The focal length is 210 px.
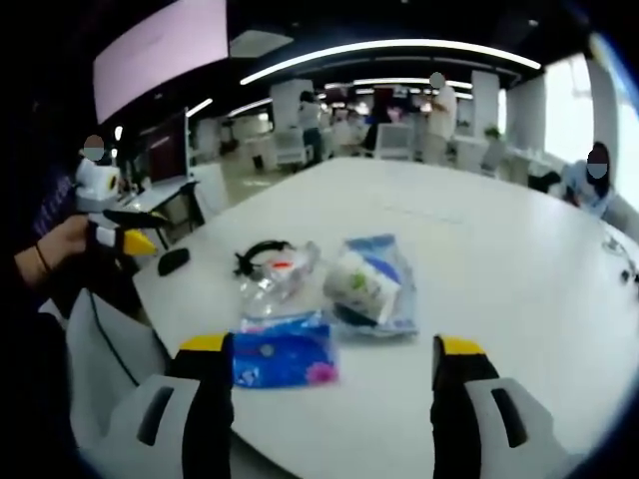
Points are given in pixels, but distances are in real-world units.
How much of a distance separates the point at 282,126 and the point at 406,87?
324.9 centimetres

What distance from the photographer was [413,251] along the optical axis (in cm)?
39.0

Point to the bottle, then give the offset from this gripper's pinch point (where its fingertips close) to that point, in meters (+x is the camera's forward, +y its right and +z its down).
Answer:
(271, 279), offset (0.169, -0.096, -0.003)

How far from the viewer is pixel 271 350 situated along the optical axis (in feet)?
0.753

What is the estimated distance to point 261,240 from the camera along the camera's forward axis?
1.569ft

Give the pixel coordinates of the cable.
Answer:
(258, 249)

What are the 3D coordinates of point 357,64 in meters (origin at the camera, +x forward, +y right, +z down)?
(3.768, 0.689, -4.403)

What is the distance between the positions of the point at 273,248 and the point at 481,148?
299.6cm

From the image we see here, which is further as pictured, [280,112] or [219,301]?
[280,112]

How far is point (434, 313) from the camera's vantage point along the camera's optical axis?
0.266 metres

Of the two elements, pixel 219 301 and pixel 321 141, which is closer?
pixel 219 301

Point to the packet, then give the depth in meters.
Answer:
(282, 357), 0.223 meters

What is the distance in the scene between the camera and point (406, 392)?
0.595ft

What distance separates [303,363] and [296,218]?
403mm

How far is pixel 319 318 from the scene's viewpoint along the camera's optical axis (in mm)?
273

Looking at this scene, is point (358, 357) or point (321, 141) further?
point (321, 141)

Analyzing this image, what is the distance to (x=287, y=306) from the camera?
1.008ft

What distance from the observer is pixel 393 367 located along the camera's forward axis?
21.1 centimetres

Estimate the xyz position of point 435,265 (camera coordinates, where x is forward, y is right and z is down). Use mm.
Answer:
(349, 192, 40)

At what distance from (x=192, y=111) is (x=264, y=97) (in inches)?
77.48
